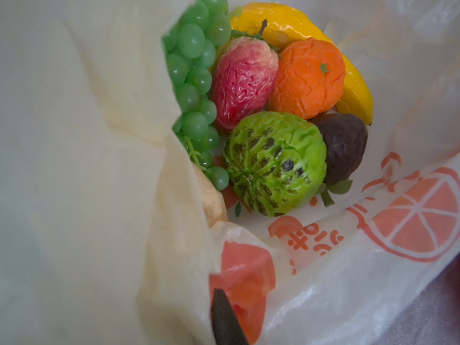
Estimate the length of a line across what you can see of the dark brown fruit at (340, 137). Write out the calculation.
Actual span ≈ 4.7 cm
Opposite edges: (335, 113), (350, 174)
Span in the image = √((350 − 335)² + (174 − 113)²) = 63 px
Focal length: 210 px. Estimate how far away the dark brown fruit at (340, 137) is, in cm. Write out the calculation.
Distance = focal length × actual span ÷ span in the image = 210 × 4.7 ÷ 63 = 15.7 cm
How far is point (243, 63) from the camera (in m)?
0.152
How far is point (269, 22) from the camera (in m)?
0.172
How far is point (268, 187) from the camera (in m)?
0.143
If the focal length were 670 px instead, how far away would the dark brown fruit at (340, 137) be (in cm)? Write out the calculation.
Distance = focal length × actual span ÷ span in the image = 670 × 4.7 ÷ 63 = 50.0 cm
